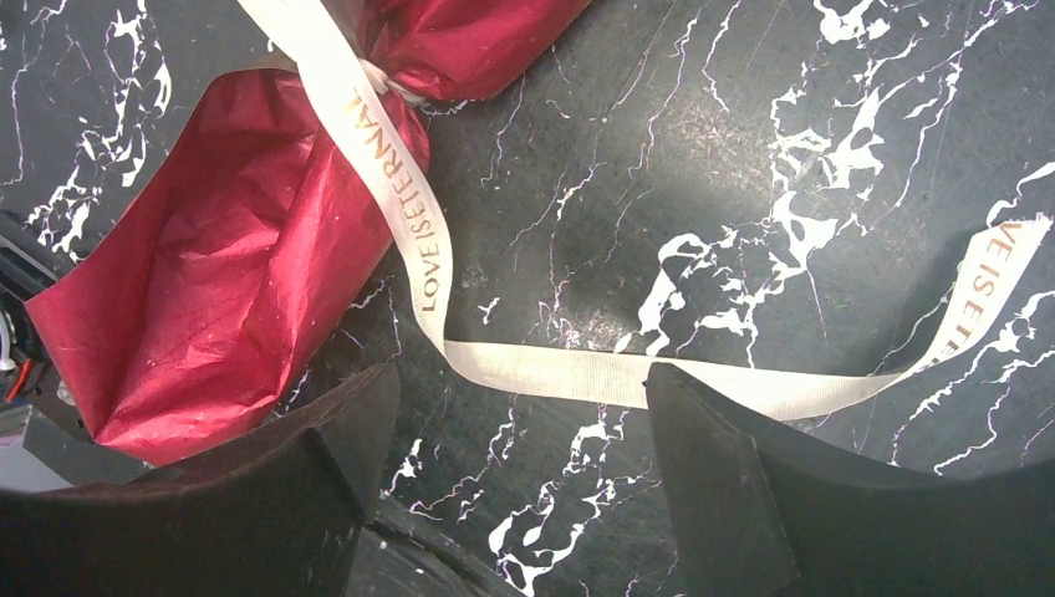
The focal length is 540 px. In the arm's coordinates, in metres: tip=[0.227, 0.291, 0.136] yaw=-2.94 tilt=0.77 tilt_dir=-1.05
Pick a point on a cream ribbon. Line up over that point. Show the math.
Cream ribbon: pixel (521, 370)
Where the gripper would land: (579, 304)
Error right in the image ≈ -0.030 m
Error up in the image ≈ -0.035 m
Image right, in the arm's axes = (cos(yaw), sin(yaw)) = (cos(-2.94), sin(-2.94)) = (-0.980, -0.200)
Image up, in the arm's axes = (-sin(yaw), cos(yaw)) = (0.200, -0.980)
Move = error right × image right + error up × image up = -0.030 × (-0.980, -0.200) + (-0.035) × (0.200, -0.980) = (0.022, 0.040) m
New position = tip + move = (0.227, 0.291) + (0.022, 0.040) = (0.249, 0.331) m
Distance to move = √(0.022² + 0.040²) = 0.046 m
Lined up already (within 0.02 m)? 0.046 ≥ 0.02, so no
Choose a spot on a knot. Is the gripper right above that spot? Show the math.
Knot: pixel (382, 83)
Where the gripper would land: (579, 304)
Error right in the image ≈ -0.071 m
Error up in the image ≈ 0.094 m
Image right, in the arm's axes = (cos(yaw), sin(yaw)) = (cos(-2.94), sin(-2.94)) = (-0.980, -0.200)
Image up, in the arm's axes = (-sin(yaw), cos(yaw)) = (0.200, -0.980)
Move = error right × image right + error up × image up = -0.071 × (-0.980, -0.200) + 0.094 × (0.200, -0.980) = (0.088, -0.078) m
New position = tip + move = (0.227, 0.291) + (0.088, -0.078) = (0.315, 0.213) m
Distance to move = √(0.088² + (-0.078)²) = 0.118 m
Lined up (within 0.02 m)? 0.118 ≥ 0.02, so no
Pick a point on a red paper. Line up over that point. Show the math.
Red paper: pixel (188, 320)
Where the gripper would land: (579, 304)
Error right in the image ≈ -0.142 m
Error up in the image ≈ 0.001 m
Image right, in the arm's axes = (cos(yaw), sin(yaw)) = (cos(-2.94), sin(-2.94)) = (-0.980, -0.200)
Image up, in the arm's axes = (-sin(yaw), cos(yaw)) = (0.200, -0.980)
Move = error right × image right + error up × image up = -0.142 × (-0.980, -0.200) + 0.001 × (0.200, -0.980) = (0.139, 0.027) m
New position = tip + move = (0.227, 0.291) + (0.139, 0.027) = (0.366, 0.318) m
Distance to move = √(0.139² + 0.027²) = 0.142 m
Lined up already (within 0.02 m)? 0.142 ≥ 0.02, so no
